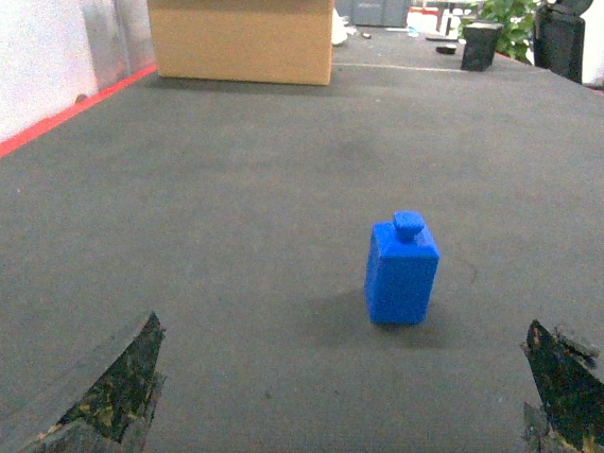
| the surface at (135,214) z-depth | 50.6 centimetres |
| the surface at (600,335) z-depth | 34.9 centimetres |
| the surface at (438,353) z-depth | 32.8 centimetres |
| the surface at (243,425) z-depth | 27.7 centimetres |
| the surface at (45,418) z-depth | 6.6 centimetres |
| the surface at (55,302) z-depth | 37.0 centimetres |
